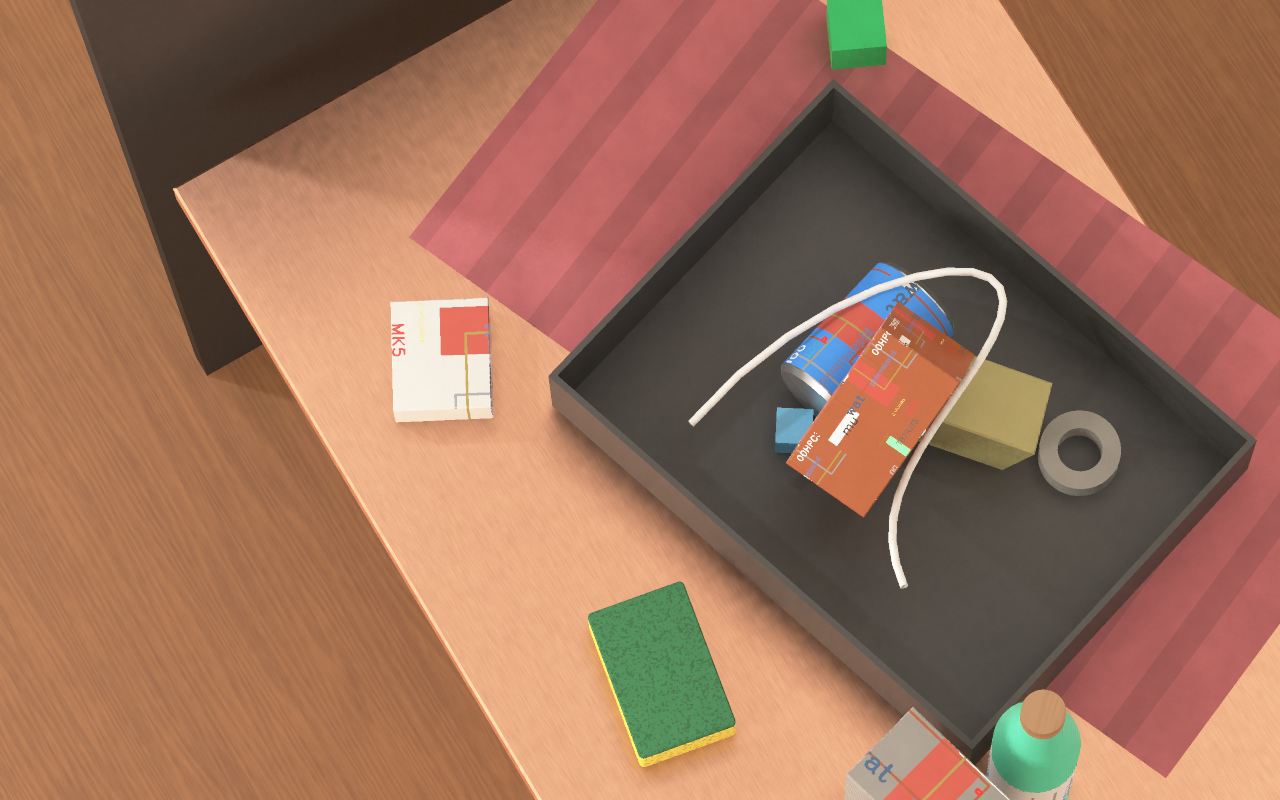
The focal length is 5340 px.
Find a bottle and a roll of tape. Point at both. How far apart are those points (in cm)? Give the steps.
Bottle: at (1035, 749), depth ~ 357.7 cm
Roll of tape: at (1090, 430), depth ~ 380.6 cm
Offset in the image plane ~ 22.0 cm
Depth offset = 380.6 - 357.7 = 22.9 cm
Straight-line distance = sqrt(offset in the image plane**2 + depth offset**2) = sqrt(22.0**2 + 22.9**2) = 31.8 cm
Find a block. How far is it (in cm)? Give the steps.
Location: (856, 33)
Edges: (828, 35), (884, 30)
Size in the image = sqrt((884 - 828)**2 + (35 - 30)**2) = 56 px
True size ~ 4.1 cm
Depth = focal length * true size / size in the image = 5340 * 4.1 / 56 = 391.0 cm
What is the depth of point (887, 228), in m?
3.872
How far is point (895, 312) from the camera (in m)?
3.709
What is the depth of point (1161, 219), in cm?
455.6
